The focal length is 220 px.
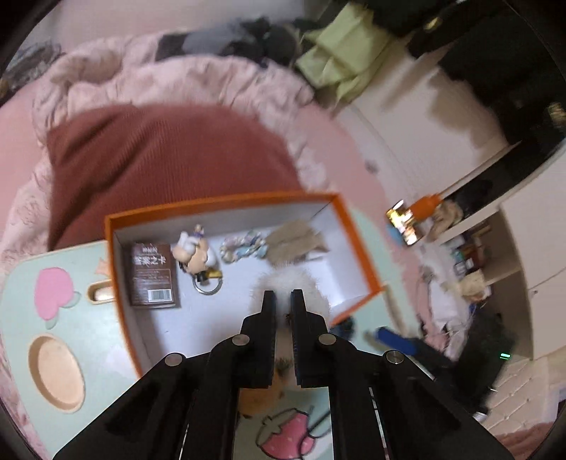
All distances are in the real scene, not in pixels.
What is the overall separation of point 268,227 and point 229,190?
5.9cm

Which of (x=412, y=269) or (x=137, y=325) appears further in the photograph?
(x=412, y=269)

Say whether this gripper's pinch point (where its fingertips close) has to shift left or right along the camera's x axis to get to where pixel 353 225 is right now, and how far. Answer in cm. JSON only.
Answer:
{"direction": "right", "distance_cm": 8.2}

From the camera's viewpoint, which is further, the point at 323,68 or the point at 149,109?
the point at 323,68

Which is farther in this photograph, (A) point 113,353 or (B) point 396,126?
(B) point 396,126

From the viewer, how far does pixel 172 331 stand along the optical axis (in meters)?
0.163

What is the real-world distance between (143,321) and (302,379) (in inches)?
6.28

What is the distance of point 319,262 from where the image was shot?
0.899 ft

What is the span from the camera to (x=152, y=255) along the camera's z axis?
0.161 metres

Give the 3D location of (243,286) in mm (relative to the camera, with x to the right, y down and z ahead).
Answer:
(-40, 46, 214)

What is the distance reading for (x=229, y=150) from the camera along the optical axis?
23.2cm

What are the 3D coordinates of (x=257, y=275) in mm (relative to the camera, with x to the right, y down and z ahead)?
(-27, 37, 227)

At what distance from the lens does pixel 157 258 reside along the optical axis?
0.533 feet

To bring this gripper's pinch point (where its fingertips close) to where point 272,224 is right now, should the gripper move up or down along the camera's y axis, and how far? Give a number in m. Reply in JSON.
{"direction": "up", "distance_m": 0.052}

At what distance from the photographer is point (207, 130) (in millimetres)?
223

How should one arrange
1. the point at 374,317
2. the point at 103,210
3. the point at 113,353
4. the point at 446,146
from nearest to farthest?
the point at 113,353 < the point at 103,210 < the point at 374,317 < the point at 446,146

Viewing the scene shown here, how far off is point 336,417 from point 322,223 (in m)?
0.248

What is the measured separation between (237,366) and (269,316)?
3.2 centimetres

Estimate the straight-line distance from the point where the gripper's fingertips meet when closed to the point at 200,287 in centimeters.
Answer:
10.0

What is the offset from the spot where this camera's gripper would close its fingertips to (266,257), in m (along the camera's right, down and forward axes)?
(-0.017, -0.017, 0.106)

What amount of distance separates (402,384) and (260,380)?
0.046m

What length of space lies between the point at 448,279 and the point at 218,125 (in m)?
0.875

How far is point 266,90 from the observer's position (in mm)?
402

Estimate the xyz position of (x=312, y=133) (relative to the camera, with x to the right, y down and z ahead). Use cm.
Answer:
(10.8, -38.6, 71.3)

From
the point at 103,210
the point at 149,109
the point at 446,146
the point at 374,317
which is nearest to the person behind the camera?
the point at 103,210

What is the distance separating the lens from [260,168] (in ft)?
0.821

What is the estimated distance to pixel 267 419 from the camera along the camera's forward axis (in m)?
0.161
